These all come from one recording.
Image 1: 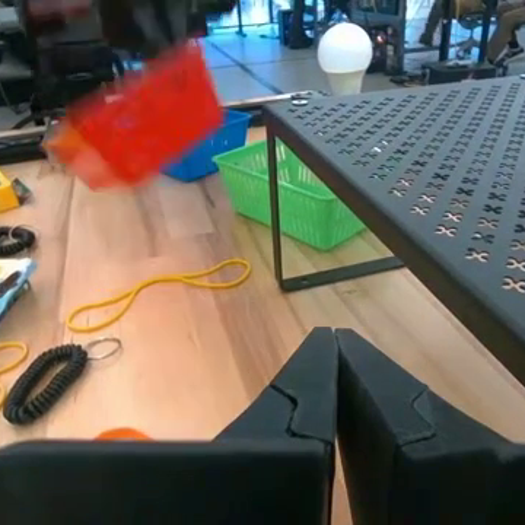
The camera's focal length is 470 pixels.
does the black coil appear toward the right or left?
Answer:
Left.
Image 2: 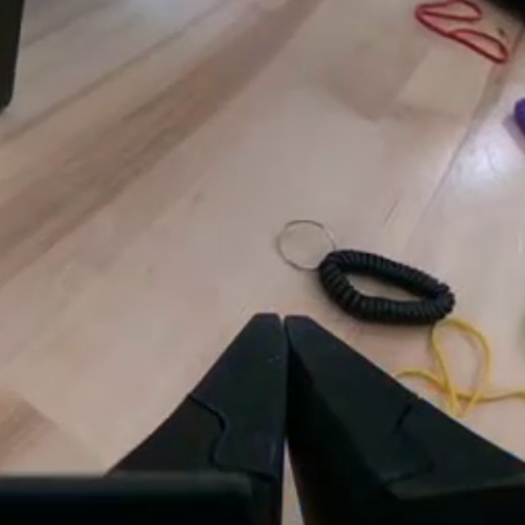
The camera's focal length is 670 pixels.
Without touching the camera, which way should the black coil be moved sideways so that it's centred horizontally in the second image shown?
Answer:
Left.
